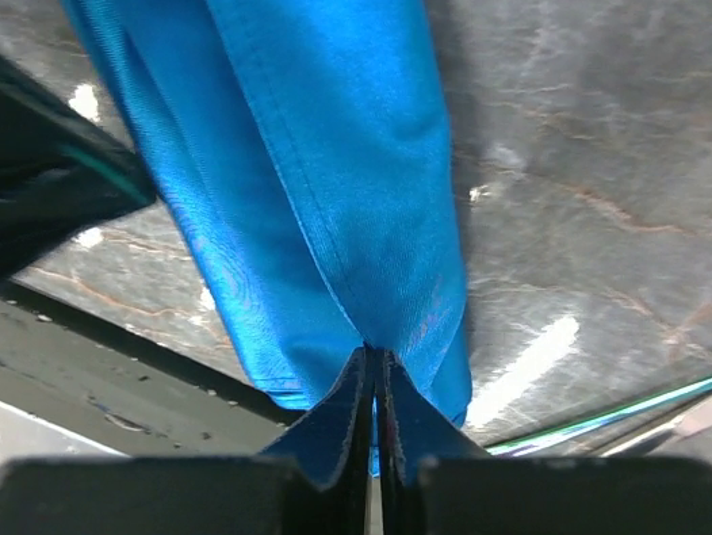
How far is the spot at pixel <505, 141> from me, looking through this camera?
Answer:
That's 141 mm.
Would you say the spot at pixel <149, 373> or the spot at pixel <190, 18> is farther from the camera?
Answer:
My answer is the spot at pixel <149, 373>.
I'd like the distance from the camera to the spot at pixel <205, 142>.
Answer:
Approximately 149 mm.
